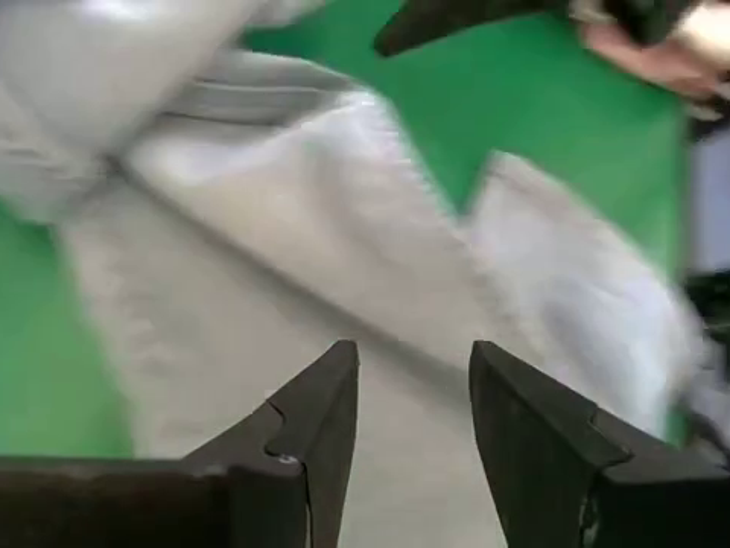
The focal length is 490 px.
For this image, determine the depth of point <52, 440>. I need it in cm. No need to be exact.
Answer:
about 20 cm
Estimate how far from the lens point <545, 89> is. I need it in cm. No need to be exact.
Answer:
about 40 cm
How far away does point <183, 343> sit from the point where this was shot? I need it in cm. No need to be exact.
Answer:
about 23 cm
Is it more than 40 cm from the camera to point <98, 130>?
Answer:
no
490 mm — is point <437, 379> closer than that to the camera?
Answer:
yes
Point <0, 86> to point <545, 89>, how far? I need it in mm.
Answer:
about 364 mm
